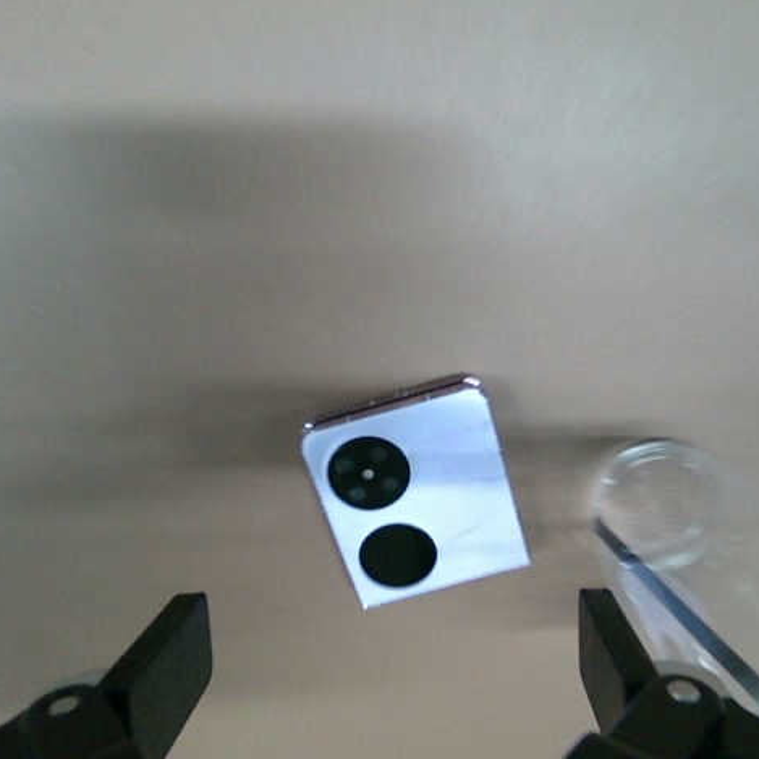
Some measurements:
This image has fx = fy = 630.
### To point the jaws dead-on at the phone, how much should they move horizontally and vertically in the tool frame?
0.0 in right and 0.4 in up should do it.

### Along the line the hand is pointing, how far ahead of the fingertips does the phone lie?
The phone is 3.4 in ahead.

